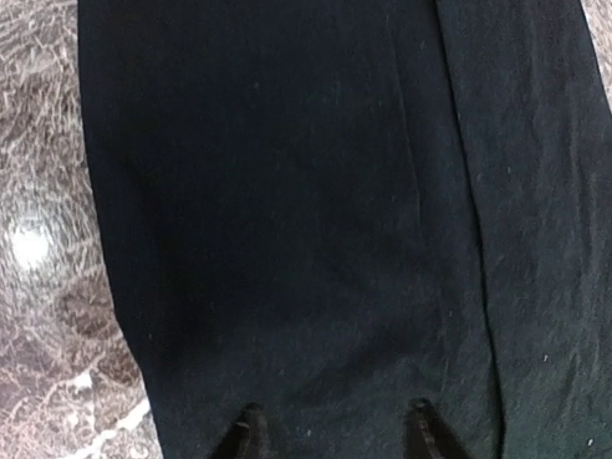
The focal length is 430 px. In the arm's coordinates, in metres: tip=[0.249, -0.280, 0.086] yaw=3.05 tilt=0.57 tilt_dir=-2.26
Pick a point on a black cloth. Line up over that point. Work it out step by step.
Black cloth: pixel (358, 180)
Spot straight below the gripper: (275, 342)
Gap right in the picture ≈ 0.035 m
Gap up in the picture ≈ 0.063 m
Picture right, in the arm's axes = (cos(yaw), sin(yaw)) = (cos(3.05), sin(3.05)) = (-0.996, 0.091)
Picture up, in the arm's axes = (-sin(yaw), cos(yaw)) = (-0.091, -0.996)
Move = gap right · picture right + gap up · picture up = 0.035 · (-0.996, 0.091) + 0.063 · (-0.091, -0.996) = (-0.041, -0.060) m
Goal = tip + move = (0.249, -0.280) + (-0.041, -0.060) = (0.208, -0.340) m
Distance to move = √((-0.041)² + (-0.060)²) = 0.073 m
Lined up to begin with (within 0.02 m)? 0.073 ≥ 0.02, so no
